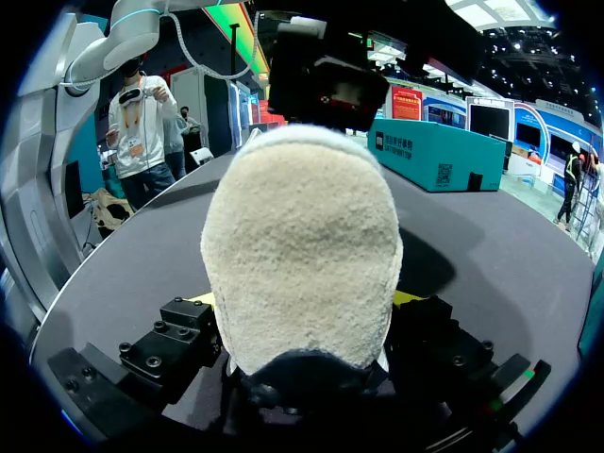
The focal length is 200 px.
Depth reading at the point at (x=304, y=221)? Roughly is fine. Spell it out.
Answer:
five centimetres
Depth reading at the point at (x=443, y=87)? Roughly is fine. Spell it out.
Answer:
four hundred fifty-two centimetres
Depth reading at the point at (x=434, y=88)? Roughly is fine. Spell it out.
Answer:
four hundred sixty-four centimetres
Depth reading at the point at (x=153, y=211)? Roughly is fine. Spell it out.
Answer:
thirty-two centimetres
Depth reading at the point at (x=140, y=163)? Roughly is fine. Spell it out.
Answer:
eighty-nine centimetres
